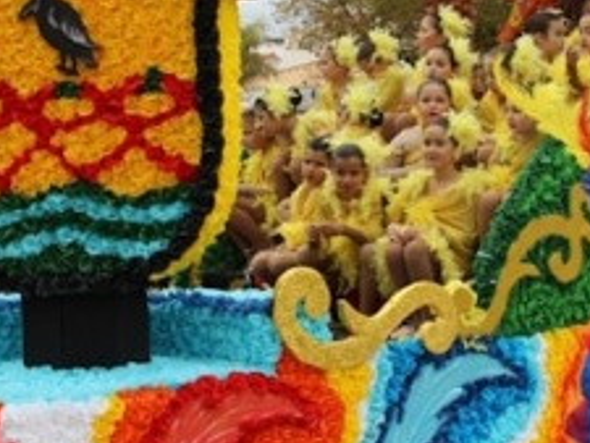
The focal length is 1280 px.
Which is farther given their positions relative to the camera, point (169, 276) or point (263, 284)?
point (263, 284)

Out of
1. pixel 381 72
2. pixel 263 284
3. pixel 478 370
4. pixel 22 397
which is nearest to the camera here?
pixel 22 397

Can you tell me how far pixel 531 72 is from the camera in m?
5.80

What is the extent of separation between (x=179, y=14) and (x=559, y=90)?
1.70 meters

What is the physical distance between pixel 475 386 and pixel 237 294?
96 cm

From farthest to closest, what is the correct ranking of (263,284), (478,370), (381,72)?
(381,72), (263,284), (478,370)

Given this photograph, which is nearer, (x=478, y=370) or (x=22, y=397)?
(x=22, y=397)

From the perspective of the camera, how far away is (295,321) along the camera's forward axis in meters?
4.03

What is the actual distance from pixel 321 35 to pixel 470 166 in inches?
814

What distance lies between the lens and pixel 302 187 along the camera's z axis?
6451 mm

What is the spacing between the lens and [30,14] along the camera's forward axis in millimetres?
4035

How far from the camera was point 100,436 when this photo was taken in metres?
3.70

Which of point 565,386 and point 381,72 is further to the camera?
point 381,72

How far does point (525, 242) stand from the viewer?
478 cm

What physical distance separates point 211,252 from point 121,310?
2458 mm

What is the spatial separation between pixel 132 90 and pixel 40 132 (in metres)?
0.31

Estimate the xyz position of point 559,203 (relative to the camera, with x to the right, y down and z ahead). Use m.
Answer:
(1.02, -0.07, 4.88)

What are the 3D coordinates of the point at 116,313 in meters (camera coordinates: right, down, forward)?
(-0.59, 0.30, 4.32)

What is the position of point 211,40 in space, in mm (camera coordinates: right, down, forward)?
(-269, -584, 4147)

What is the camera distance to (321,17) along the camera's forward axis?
26656 mm

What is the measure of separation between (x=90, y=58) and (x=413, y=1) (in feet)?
72.2

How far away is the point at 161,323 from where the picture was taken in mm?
5168

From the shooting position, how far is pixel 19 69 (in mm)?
4063
